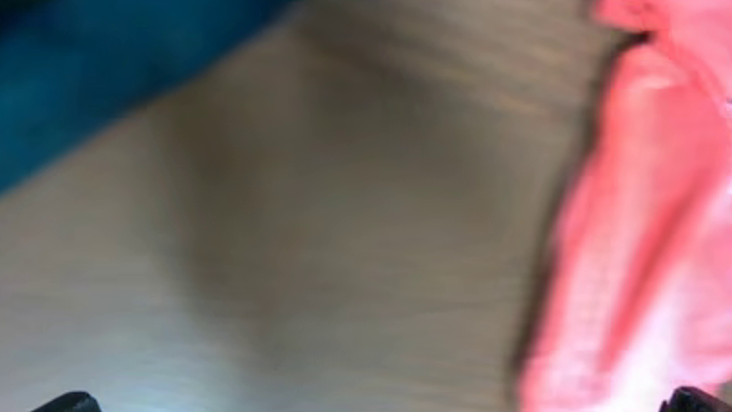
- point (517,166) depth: 285 millimetres.
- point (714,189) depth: 293 millimetres.
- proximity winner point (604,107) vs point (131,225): Point (131,225).
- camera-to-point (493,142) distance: 284 millimetres.
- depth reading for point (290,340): 250 millimetres.
